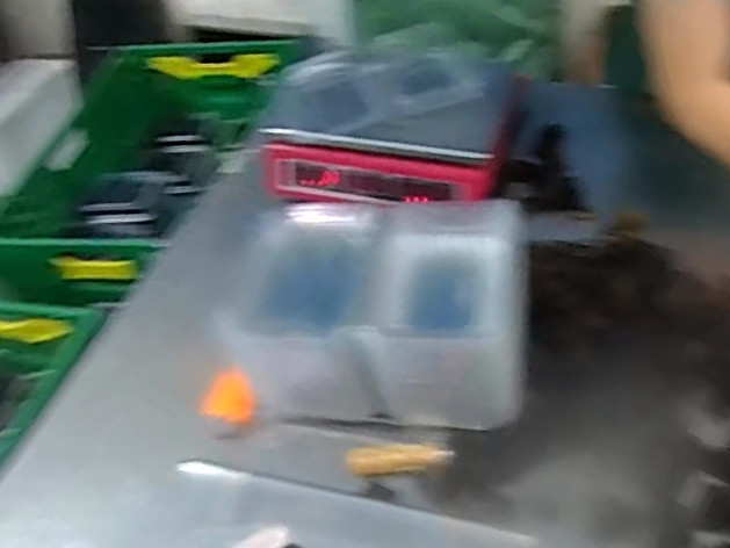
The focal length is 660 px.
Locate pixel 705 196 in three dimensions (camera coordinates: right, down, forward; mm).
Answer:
(526, -120, 992)

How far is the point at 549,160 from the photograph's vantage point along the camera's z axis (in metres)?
0.926

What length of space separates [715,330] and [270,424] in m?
0.459

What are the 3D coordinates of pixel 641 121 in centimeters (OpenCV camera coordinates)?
(43.6, -24.1, 101.9)

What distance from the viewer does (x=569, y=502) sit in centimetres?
59.6

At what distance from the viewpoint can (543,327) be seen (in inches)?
26.29

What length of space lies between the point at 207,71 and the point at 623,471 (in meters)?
1.135

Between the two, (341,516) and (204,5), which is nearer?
(341,516)

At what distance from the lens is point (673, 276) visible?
2.365 feet

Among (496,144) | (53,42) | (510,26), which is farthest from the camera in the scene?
(53,42)

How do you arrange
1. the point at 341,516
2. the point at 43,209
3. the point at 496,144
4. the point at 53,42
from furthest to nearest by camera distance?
the point at 53,42, the point at 43,209, the point at 496,144, the point at 341,516

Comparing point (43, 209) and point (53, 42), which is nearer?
point (43, 209)

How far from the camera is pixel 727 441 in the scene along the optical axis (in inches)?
23.51

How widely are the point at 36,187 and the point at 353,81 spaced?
0.640 metres

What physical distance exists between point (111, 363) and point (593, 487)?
0.523 meters

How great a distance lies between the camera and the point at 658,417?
2.003 feet

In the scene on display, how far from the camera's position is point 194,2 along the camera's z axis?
2.030 metres

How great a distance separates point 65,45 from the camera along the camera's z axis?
88.78 inches

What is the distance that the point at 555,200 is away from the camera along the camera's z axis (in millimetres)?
930

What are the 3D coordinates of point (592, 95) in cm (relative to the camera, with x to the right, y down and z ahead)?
(36.0, -28.2, 102.8)

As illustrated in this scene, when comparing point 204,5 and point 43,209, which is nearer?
point 43,209

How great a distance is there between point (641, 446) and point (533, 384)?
115 millimetres

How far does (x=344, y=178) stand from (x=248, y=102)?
0.751 meters
